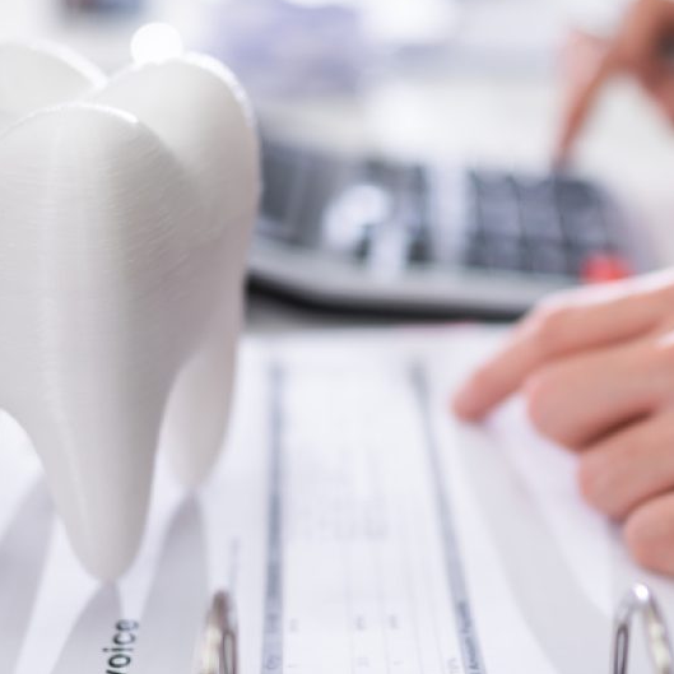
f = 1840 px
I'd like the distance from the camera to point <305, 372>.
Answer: 608 millimetres
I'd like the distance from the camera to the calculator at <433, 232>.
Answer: 681 millimetres
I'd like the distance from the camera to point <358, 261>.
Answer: 658 millimetres
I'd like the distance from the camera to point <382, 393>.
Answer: 596 millimetres
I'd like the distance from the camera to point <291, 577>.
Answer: 498 millimetres
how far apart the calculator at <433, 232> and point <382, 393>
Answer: 103 millimetres
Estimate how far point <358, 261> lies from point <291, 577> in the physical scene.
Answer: 182 millimetres
